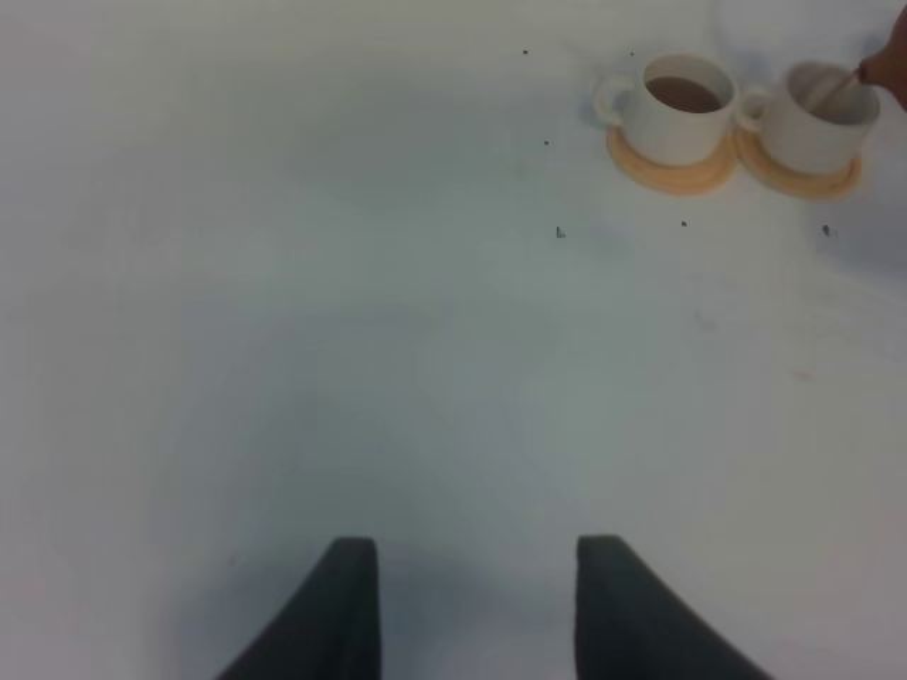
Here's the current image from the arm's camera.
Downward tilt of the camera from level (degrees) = 53
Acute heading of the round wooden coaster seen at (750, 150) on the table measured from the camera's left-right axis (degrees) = 10
